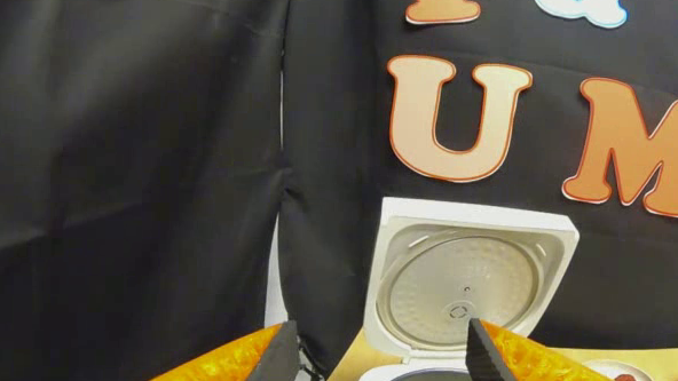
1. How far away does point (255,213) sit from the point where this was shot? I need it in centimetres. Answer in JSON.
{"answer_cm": 90.9}
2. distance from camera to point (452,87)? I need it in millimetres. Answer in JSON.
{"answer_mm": 773}
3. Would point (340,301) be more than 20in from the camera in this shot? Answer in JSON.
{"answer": true}
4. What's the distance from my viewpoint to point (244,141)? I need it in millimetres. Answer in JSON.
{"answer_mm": 832}
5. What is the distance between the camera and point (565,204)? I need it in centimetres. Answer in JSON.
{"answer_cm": 69.7}
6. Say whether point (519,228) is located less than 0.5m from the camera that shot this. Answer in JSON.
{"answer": true}
